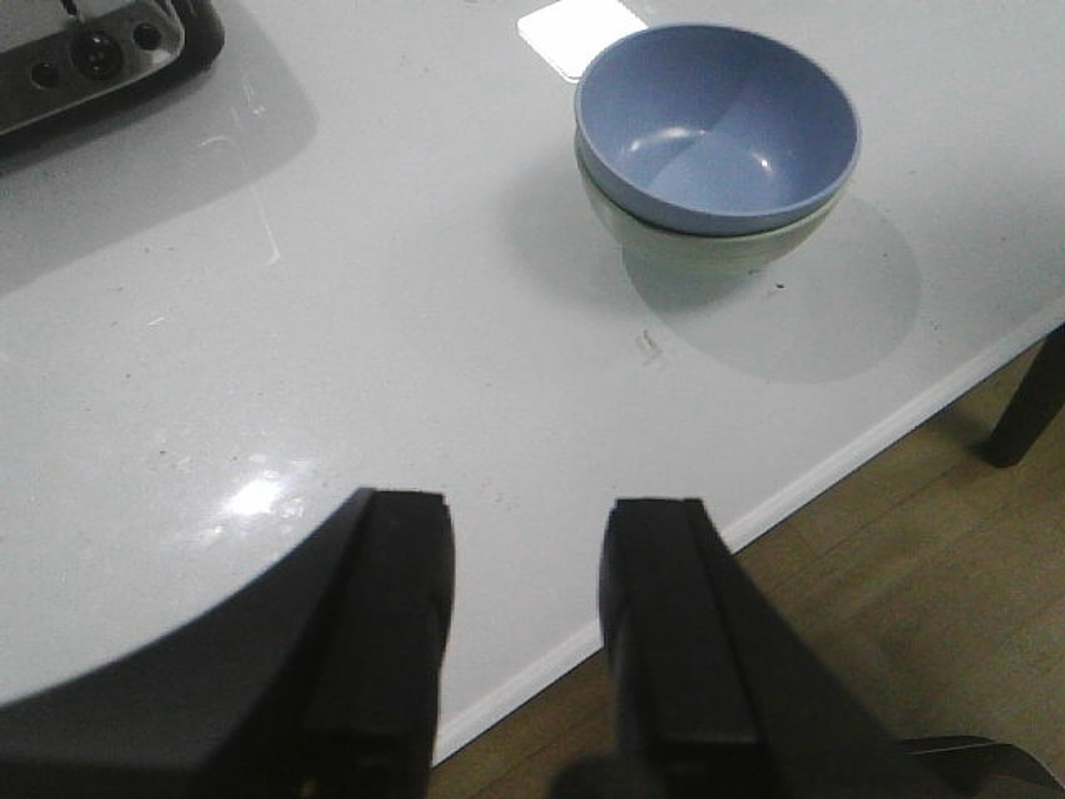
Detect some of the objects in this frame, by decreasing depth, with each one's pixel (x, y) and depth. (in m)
- blue bowl: [703, 130], 0.442 m
- light green bowl: [661, 247], 0.368 m

